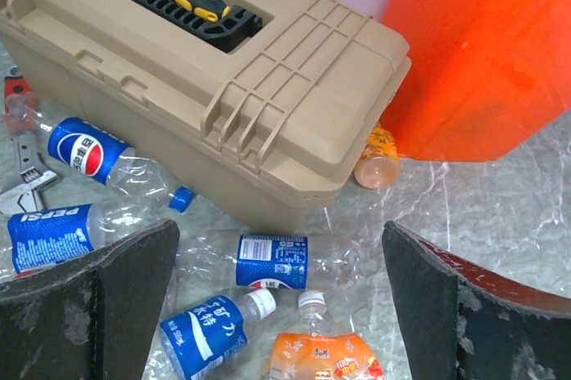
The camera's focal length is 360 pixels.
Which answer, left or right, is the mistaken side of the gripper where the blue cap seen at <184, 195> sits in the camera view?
Right
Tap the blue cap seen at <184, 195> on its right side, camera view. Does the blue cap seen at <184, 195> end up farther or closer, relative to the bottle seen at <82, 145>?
Closer
